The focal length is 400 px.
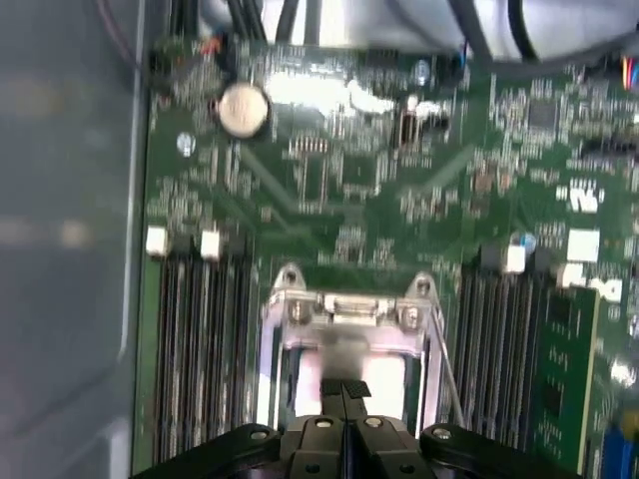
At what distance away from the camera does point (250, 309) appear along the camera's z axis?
0.548ft

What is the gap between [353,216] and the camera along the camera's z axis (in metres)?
0.17

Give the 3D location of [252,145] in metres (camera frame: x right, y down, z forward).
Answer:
(-0.028, -0.042, 0.166)

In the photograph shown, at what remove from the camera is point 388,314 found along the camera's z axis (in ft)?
0.54

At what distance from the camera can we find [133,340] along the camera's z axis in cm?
16.6

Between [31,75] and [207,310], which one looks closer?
[31,75]

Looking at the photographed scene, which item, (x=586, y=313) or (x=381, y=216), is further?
(x=381, y=216)

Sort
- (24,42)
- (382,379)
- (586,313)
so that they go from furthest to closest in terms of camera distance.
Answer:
(382,379), (586,313), (24,42)

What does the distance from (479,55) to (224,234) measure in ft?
0.38

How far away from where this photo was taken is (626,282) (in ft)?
0.55

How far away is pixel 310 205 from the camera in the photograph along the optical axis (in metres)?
0.17

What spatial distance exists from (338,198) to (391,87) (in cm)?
5.1

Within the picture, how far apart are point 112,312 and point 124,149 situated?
0.06m

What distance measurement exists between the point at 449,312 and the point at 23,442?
5.99 inches

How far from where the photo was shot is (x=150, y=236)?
149 millimetres

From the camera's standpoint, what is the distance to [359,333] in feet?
0.53

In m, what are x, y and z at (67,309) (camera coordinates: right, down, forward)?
(-0.080, 0.021, 0.124)

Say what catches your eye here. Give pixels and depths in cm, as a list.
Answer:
- cpu [384,378]: 16.2 cm
